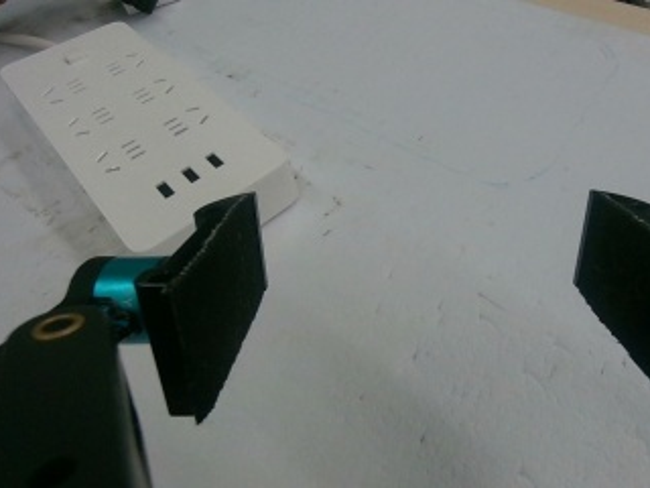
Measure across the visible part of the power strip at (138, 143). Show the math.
Physical span ≈ 8.7 cm
Edges: (82, 185), (209, 90)
Span in pixels = sqrt((209 - 82)^2 + (185 - 90)^2) = 159 px
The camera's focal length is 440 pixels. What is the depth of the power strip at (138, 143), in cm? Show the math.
Depth = focal length * physical span / span in pixels = 440 * 8.7 / 159 = 24.1 cm
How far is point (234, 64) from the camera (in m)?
0.331
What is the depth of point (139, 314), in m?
0.079
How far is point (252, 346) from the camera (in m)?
0.194
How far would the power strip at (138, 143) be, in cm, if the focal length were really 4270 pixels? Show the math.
Depth = focal length * physical span / span in pixels = 4270 * 8.7 / 159 = 233.6 cm
